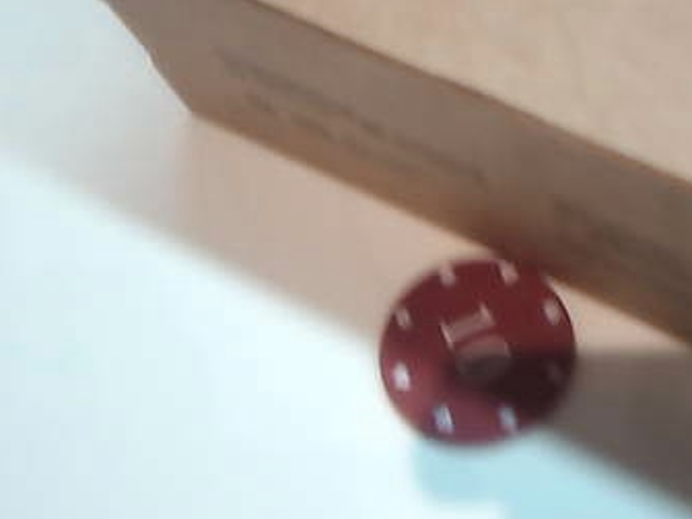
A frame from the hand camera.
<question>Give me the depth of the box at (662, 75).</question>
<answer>0.119 m</answer>
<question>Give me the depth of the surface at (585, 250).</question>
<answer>0.156 m</answer>
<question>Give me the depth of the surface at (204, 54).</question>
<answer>0.175 m</answer>
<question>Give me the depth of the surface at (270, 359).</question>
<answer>0.194 m</answer>
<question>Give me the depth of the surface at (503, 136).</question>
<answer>0.133 m</answer>
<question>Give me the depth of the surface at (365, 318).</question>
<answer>0.192 m</answer>
